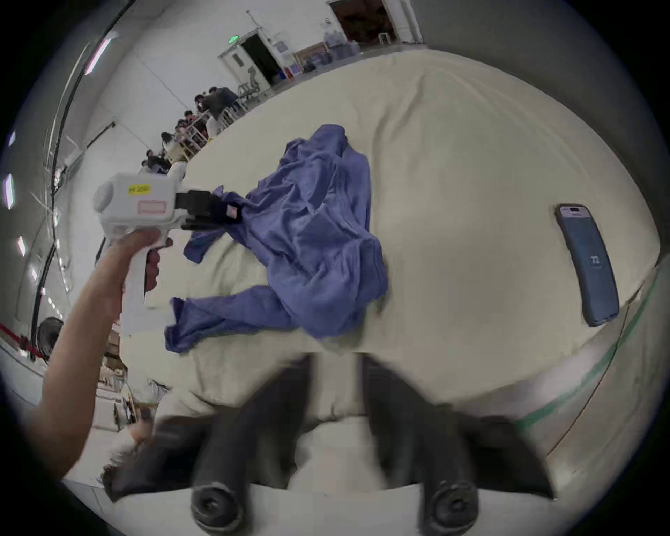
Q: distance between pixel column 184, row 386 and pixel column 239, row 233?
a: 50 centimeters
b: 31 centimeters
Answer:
b
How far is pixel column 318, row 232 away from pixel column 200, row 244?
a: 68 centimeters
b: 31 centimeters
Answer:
b
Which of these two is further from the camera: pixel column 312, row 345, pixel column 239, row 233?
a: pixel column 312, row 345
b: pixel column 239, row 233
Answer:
b
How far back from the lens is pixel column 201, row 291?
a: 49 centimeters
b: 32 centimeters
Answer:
b
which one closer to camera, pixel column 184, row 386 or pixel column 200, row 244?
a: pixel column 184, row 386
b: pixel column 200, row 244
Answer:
a
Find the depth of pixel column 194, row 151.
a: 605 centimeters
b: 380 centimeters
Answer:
b
